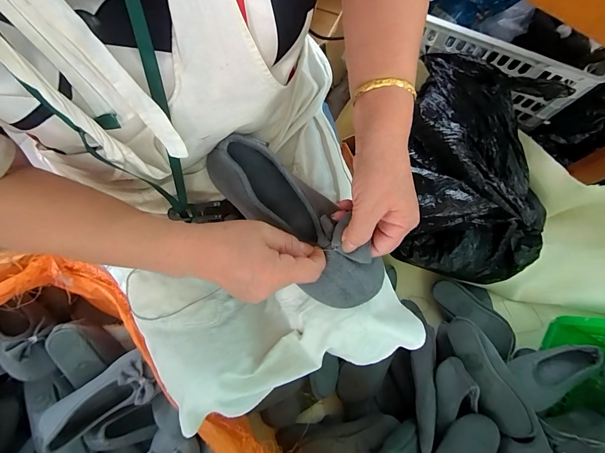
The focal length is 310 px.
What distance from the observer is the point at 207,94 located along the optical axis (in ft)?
0.801

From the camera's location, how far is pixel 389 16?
0.911ft

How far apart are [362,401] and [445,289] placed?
33.0cm

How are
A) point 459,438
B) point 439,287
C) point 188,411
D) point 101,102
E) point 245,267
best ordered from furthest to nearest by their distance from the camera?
1. point 439,287
2. point 459,438
3. point 188,411
4. point 245,267
5. point 101,102

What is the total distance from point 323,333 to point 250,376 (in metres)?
0.110

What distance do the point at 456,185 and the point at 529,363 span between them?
1.435 feet

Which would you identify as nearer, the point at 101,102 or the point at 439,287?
the point at 101,102

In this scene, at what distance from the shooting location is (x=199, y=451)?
0.601m

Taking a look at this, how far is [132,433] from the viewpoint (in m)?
0.588

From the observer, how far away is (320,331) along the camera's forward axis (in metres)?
0.358

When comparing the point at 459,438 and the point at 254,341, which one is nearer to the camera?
the point at 254,341

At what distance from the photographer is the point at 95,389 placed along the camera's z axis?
0.549 m

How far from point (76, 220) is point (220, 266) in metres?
0.124

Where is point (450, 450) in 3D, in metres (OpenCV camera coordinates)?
(0.289, 0.436, 0.608)

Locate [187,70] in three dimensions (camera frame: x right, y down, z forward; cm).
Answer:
(-7.9, -10.8, 21.8)

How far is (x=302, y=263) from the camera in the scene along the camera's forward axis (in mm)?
291

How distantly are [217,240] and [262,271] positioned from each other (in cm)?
4.8

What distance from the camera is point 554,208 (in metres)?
0.768

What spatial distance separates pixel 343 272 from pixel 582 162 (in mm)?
636

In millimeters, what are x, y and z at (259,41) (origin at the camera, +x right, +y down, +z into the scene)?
(-30, -129, 219)

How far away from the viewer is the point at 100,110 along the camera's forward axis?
0.210 meters

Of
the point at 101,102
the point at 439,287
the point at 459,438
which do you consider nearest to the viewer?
the point at 101,102

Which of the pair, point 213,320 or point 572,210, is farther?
point 572,210
